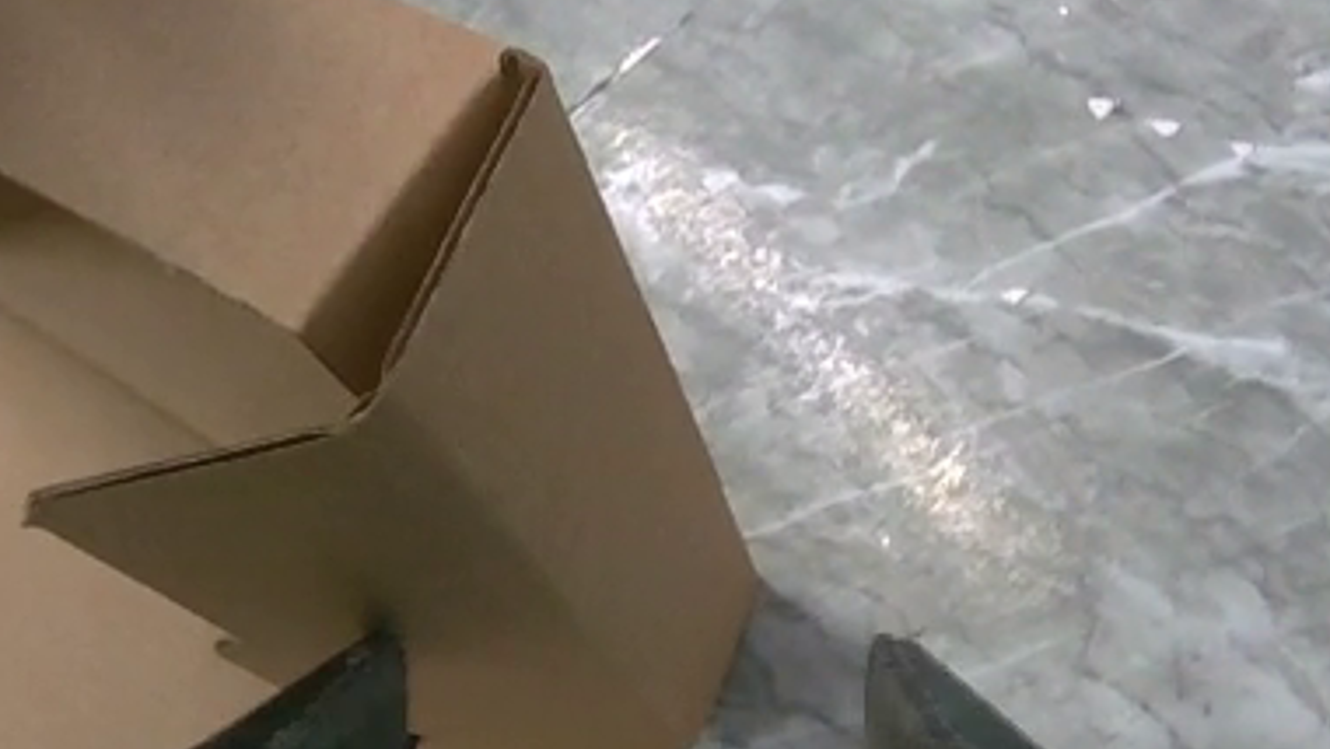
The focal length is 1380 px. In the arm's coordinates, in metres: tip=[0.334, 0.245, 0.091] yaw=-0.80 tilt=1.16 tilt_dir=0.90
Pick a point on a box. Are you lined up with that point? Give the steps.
Box: pixel (260, 309)
Spot straight below the gripper: (788, 733)
Gap right in the picture ≈ -0.012 m
Gap up in the picture ≈ 0.020 m
Picture right, in the arm's axes = (cos(yaw), sin(yaw)) = (cos(-0.80), sin(-0.80)) = (0.697, -0.717)
Picture up, in the arm's axes = (-sin(yaw), cos(yaw)) = (0.717, 0.697)
Move = gap right * picture right + gap up * picture up = -0.012 * (0.697, -0.717) + 0.020 * (0.717, 0.697) = (0.006, 0.023) m
New position = tip + move = (0.334, 0.245) + (0.006, 0.023) = (0.340, 0.268) m
Length of the move = sqrt(0.006^2 + 0.023^2) = 0.024 m
Lined up (within 0.02 m)? 0.024 >= 0.02, so no
